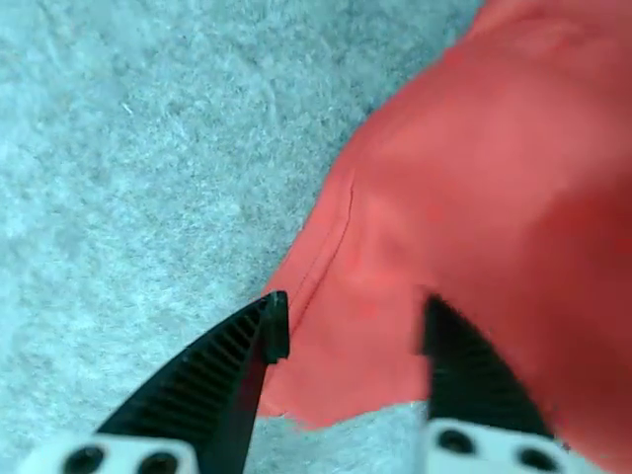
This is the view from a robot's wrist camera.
The distance between the camera and the surface at [22, 262] comes out to 20.7 cm.
The camera sees the surface at [49, 83] at a depth of 17.8 cm.
The range from the camera to the surface at [210, 315] is 21.8 cm.
The distance between the camera and the surface at [282, 78] comes out to 18.0 cm.
In camera coordinates, the surface at [79, 339] has a depth of 22.3 cm.
